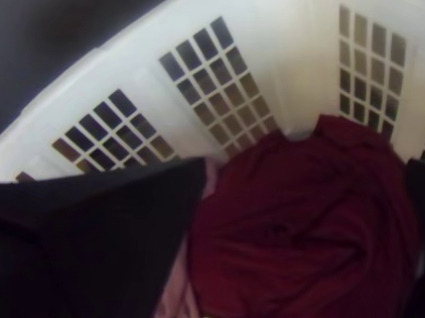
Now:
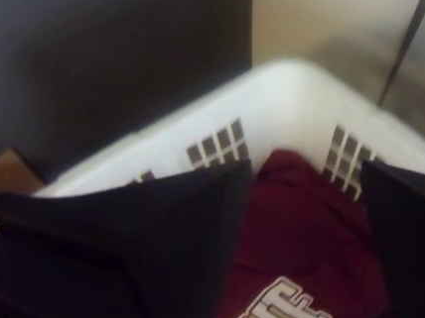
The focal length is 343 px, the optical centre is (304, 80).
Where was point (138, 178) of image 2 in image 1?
[107, 100]
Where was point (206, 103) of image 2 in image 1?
[177, 2]
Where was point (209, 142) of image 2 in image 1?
[186, 48]
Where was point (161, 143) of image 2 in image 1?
[128, 53]
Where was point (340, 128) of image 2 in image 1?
[343, 9]
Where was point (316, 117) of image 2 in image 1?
[316, 3]
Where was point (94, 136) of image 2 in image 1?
hidden
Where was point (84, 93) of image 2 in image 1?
hidden
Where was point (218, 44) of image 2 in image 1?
out of view
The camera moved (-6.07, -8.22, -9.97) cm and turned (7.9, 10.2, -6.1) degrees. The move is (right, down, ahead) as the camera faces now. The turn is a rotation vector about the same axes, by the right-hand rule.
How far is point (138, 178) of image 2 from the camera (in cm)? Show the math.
Match in image 1: (107, 100)
Lens distortion: too large to triangulate
Depth by eye: about 36.3 cm
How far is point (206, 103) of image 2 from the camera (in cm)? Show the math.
Match in image 1: (177, 2)
Lens distortion: too large to triangulate
Depth by eye: about 41.5 cm
